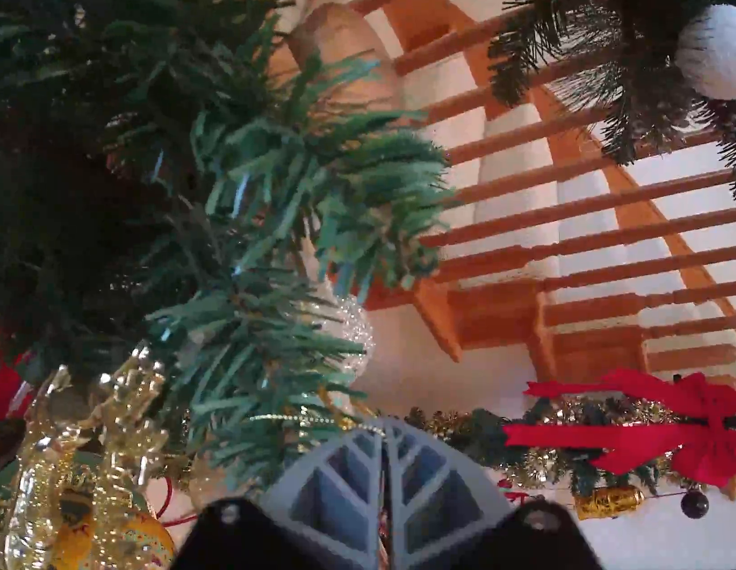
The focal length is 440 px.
[request] Compute the depth of point (558, 463) in camera coordinates.
[reply] 0.803 m
[request] Give the depth of point (669, 349) relative to the camera.
[reply] 0.874 m
[request] How far does the camera sit from point (606, 61)?
[reply] 0.318 m
